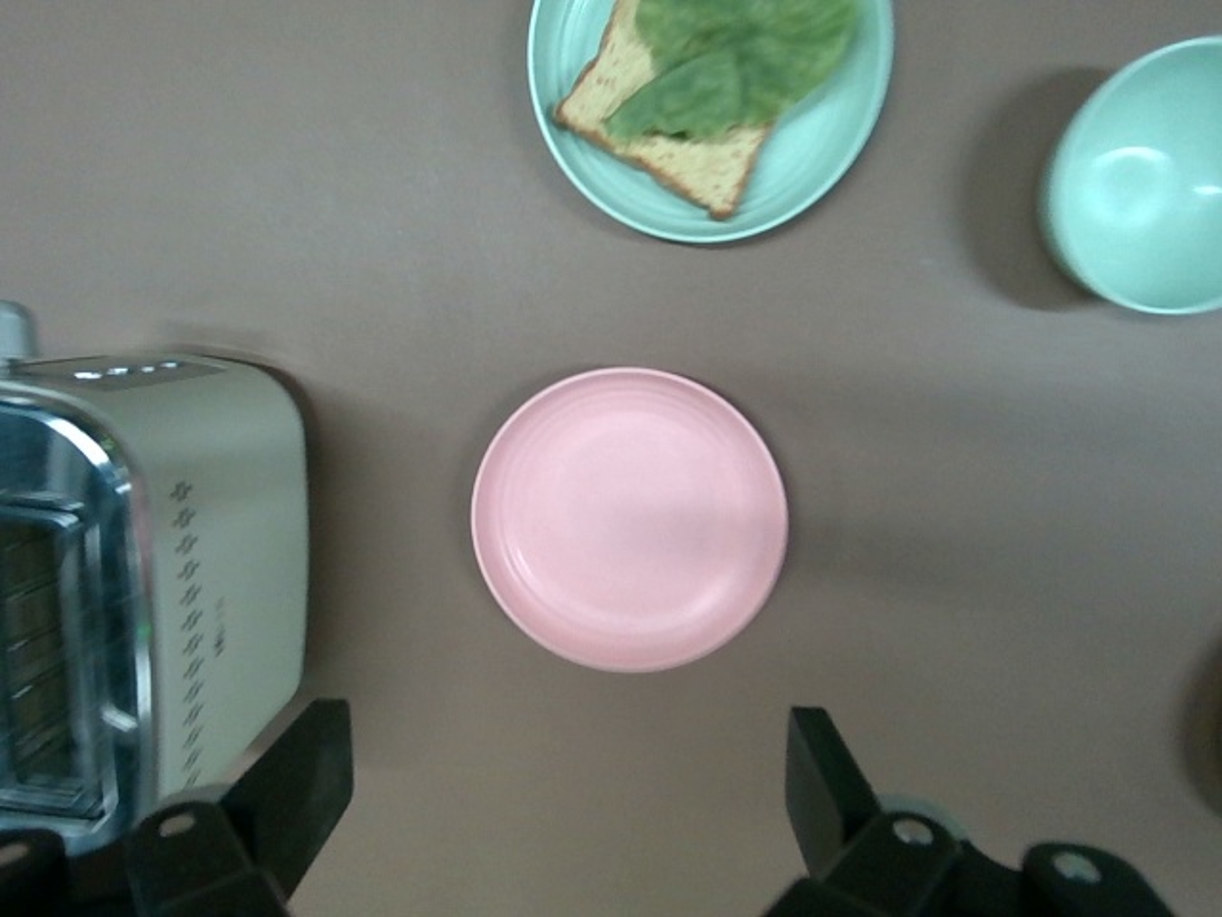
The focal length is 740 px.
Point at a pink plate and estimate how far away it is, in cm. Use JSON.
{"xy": [631, 520], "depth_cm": 48.7}
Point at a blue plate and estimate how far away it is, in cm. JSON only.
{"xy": [821, 134], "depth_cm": 42.3}
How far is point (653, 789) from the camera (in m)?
0.531
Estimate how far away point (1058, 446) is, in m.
0.462
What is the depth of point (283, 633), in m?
0.463
